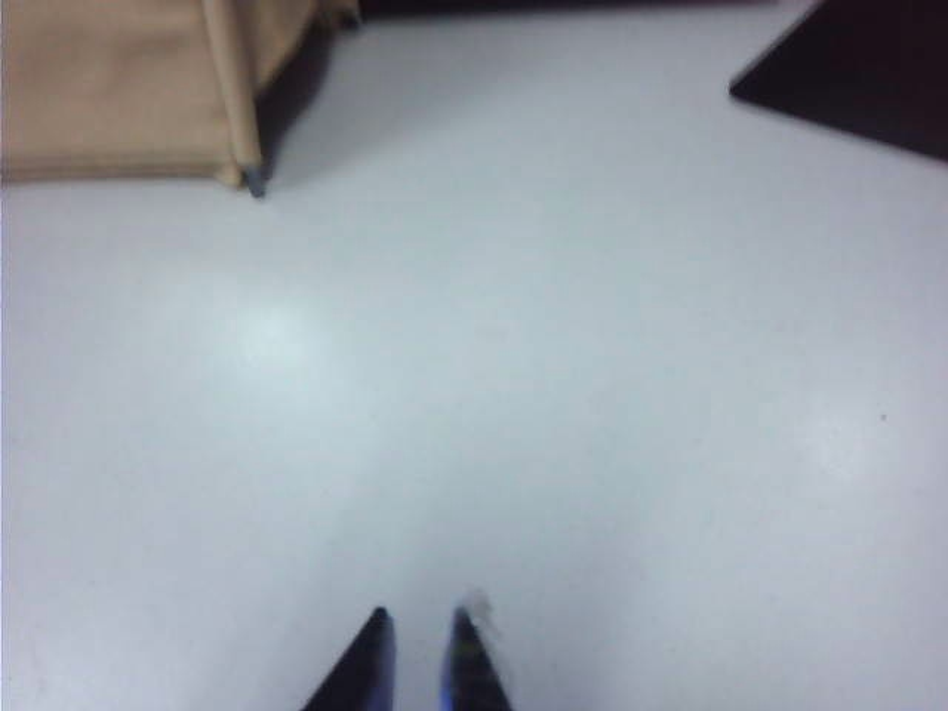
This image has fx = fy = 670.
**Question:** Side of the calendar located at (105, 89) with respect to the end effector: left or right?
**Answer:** Left

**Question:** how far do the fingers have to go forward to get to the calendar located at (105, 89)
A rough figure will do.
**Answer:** About 21 centimetres

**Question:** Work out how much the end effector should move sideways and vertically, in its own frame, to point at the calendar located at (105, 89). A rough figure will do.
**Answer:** Left: 14 centimetres / up: 3 centimetres

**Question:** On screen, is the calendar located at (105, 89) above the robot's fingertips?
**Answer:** Yes

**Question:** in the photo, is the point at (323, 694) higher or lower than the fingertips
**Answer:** Lower

